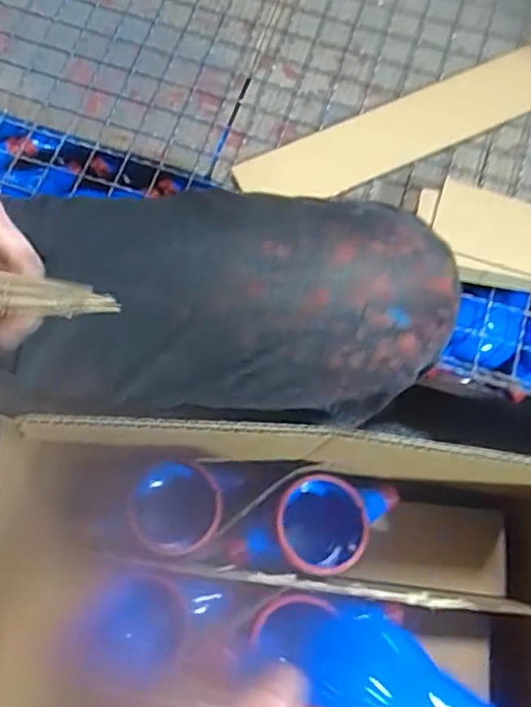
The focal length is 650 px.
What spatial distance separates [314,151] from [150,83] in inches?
7.64

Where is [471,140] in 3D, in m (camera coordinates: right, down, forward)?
(0.210, -0.220, 0.676)

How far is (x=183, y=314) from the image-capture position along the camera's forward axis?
0.36 meters

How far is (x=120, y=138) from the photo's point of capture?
0.66 m

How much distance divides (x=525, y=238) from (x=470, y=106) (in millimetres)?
175

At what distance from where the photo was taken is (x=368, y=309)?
1.095 ft

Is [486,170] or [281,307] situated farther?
[486,170]

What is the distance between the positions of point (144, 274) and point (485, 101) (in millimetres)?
485

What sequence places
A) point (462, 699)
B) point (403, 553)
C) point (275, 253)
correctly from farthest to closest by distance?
point (403, 553), point (275, 253), point (462, 699)

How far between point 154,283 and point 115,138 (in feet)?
1.19

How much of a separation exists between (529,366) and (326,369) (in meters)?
0.36

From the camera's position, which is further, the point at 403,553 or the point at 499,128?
the point at 499,128

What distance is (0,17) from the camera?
69.1 centimetres

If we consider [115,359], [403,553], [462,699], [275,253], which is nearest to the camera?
[462,699]

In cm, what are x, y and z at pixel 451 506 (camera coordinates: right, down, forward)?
(16.4, 13.7, 59.4)

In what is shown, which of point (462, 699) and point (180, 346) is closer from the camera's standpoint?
point (462, 699)

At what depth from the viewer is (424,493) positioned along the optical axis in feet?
1.99

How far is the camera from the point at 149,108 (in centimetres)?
67.8

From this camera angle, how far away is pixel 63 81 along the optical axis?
0.68 meters

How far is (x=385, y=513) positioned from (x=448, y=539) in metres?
0.06

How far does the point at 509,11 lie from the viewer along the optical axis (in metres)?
0.72

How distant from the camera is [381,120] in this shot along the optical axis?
0.67 m

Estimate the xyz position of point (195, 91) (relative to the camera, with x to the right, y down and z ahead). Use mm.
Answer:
(-78, -281, 686)
